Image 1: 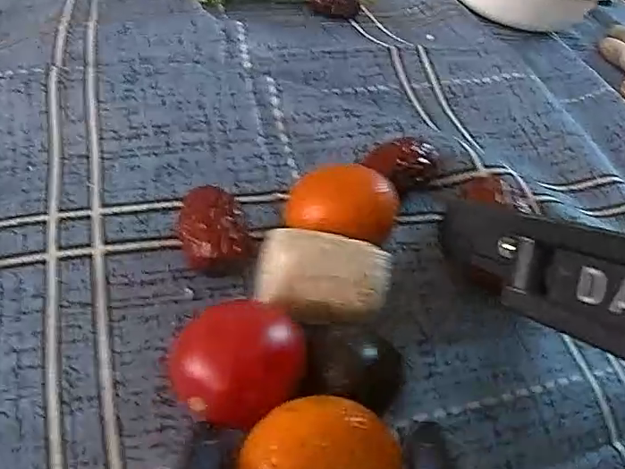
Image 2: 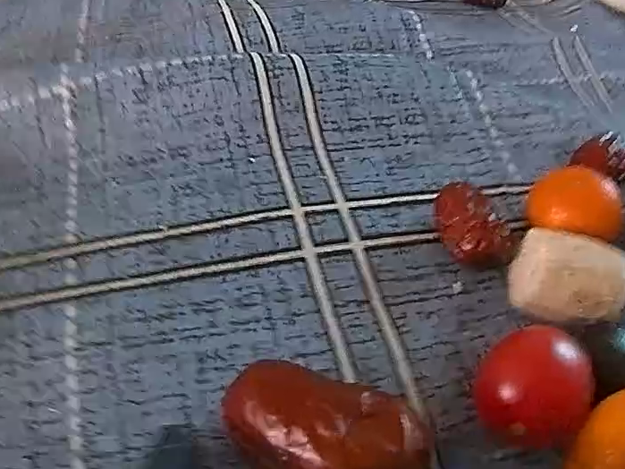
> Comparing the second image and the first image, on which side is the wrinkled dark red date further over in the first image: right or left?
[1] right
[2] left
[2]
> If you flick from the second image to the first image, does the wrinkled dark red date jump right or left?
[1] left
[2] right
[1]
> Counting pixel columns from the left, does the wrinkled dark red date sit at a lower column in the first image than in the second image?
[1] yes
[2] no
[1]
